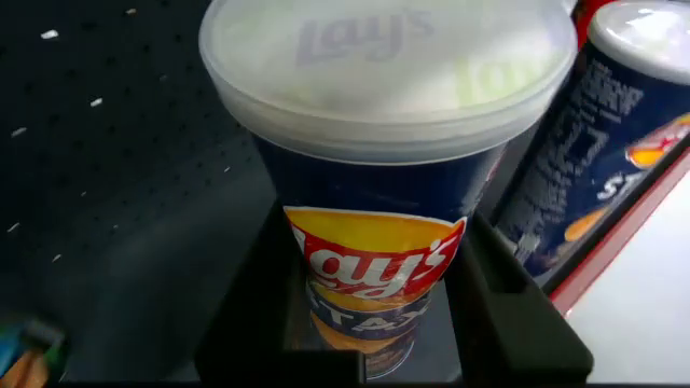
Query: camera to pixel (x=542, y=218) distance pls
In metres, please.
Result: 0.255
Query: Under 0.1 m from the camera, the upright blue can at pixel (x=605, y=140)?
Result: no
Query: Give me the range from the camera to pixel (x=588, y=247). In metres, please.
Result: 0.330
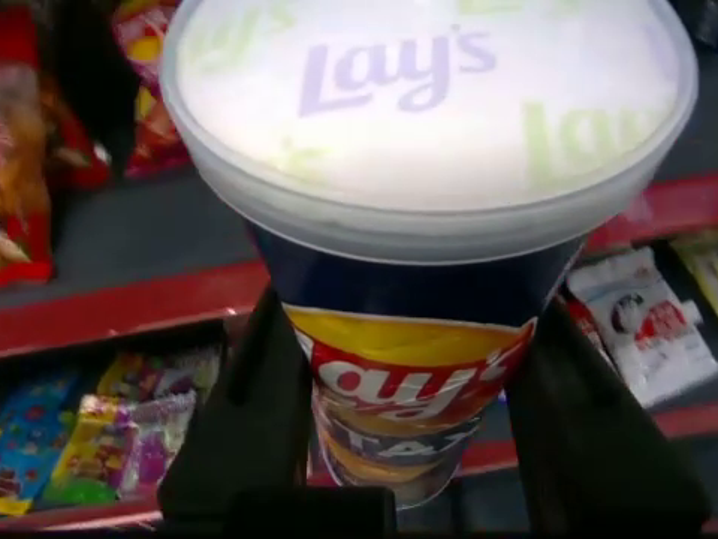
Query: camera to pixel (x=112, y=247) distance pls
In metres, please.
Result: 0.434
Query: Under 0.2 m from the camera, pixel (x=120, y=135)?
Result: no
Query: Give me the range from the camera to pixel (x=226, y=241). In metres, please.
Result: 0.404
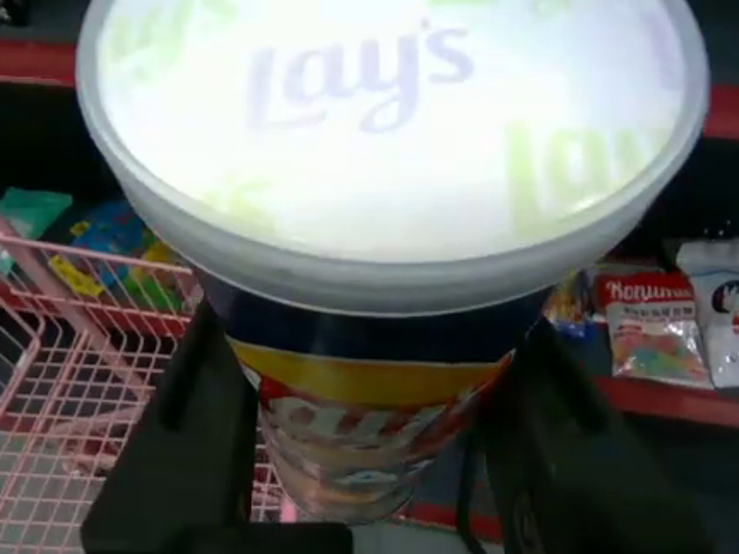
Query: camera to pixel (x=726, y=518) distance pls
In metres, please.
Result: 1.064
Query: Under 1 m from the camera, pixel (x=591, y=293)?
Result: yes
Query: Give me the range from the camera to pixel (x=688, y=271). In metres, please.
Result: 0.864
